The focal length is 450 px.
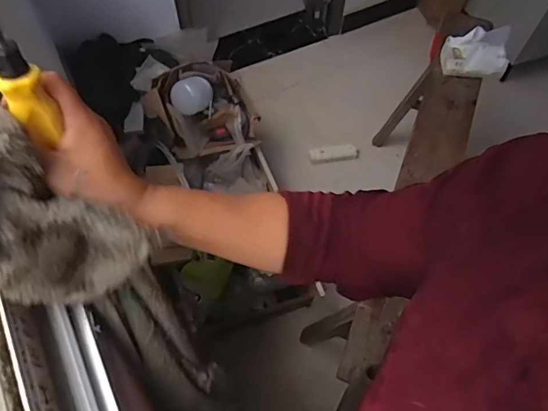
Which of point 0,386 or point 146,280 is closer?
point 0,386

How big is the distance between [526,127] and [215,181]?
5.359 ft

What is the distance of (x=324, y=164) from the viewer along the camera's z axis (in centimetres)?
169.5

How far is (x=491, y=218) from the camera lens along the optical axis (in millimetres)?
251

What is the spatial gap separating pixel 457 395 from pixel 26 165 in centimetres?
29.2

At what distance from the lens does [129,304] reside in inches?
15.50

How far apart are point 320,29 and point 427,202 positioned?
6.218 feet

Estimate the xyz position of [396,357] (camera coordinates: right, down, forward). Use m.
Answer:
(0.079, 0.098, 0.290)

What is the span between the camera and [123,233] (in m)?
0.337

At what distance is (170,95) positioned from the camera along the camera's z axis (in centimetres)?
124.3

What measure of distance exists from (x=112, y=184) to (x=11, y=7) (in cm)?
110.2

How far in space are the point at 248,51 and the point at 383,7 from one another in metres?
0.908

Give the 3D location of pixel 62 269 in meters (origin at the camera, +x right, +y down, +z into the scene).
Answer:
(-0.151, 0.046, 0.330)

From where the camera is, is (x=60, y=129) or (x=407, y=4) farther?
(x=407, y=4)

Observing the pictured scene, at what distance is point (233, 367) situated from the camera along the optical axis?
4.545 ft

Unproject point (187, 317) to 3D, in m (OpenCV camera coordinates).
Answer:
(-0.217, 0.281, 1.149)

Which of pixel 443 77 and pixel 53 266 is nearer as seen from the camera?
pixel 53 266

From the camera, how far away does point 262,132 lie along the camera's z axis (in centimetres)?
164.9

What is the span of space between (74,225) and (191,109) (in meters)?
1.024

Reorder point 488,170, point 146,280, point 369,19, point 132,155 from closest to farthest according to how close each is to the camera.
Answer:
point 488,170, point 146,280, point 132,155, point 369,19

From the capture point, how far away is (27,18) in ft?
3.962

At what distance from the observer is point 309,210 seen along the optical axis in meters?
0.415

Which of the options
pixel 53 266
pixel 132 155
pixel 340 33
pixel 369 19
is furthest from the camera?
pixel 369 19
